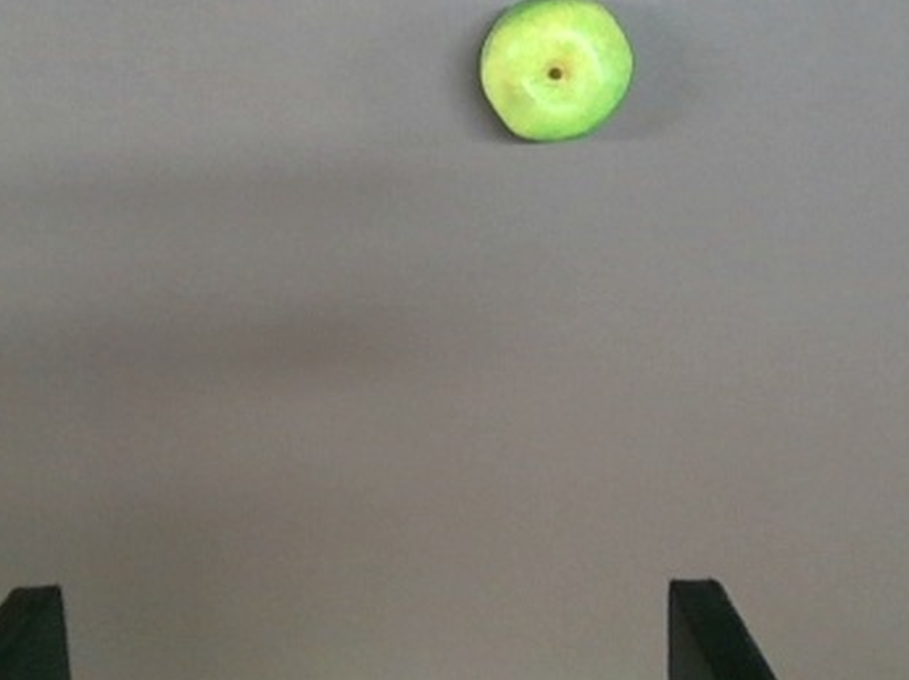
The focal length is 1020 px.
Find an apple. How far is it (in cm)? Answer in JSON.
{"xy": [554, 54], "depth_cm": 53.1}
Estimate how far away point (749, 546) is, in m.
0.657
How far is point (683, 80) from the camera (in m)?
0.594
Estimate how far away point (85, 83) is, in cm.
60.7
